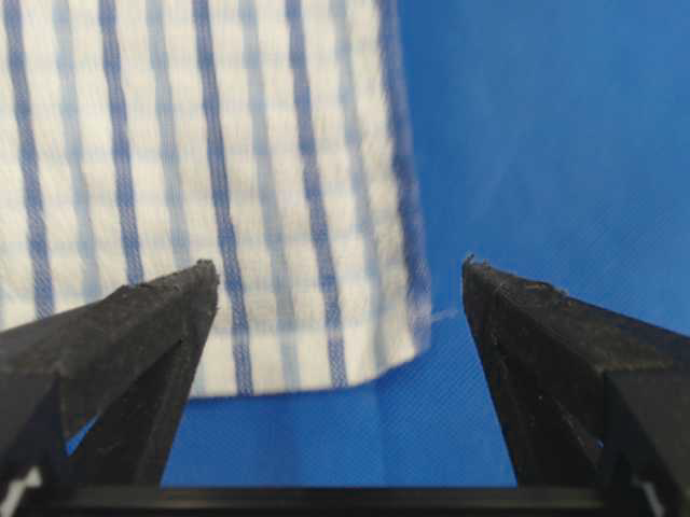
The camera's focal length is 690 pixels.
Seen from the camera, point (x=524, y=294) lies at a depth of 13.2 cm.
Measured in 3D, the distance from point (x=524, y=294) to point (x=612, y=136) is 10.0 cm.
The distance between the lens and point (x=249, y=316) is 19.1 cm.
Point (x=612, y=136) lies at roughly 20.8 cm from the camera.
